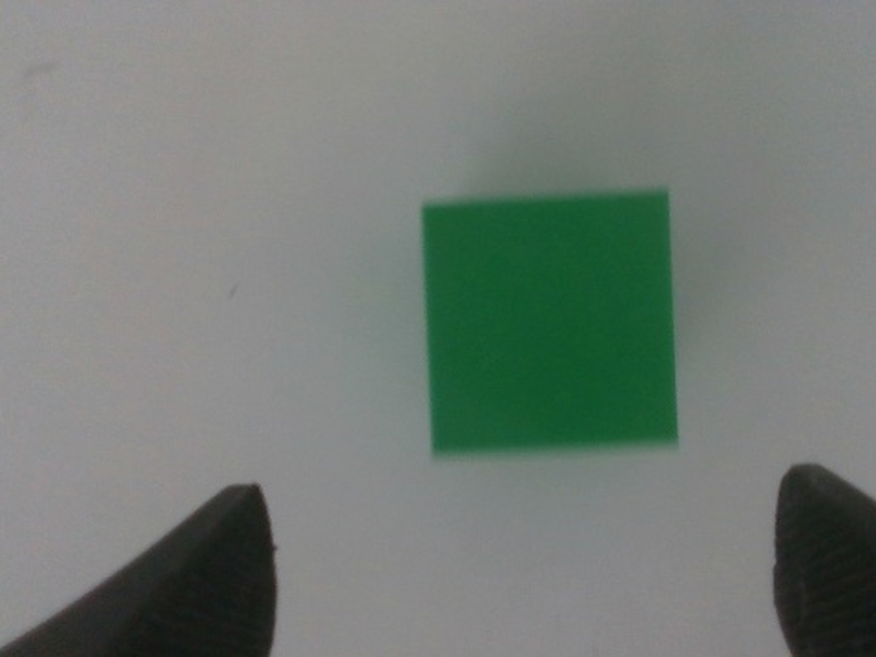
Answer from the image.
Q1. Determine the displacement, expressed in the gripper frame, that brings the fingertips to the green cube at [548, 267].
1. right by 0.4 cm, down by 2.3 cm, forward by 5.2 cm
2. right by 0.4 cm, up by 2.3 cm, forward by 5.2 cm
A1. 2.

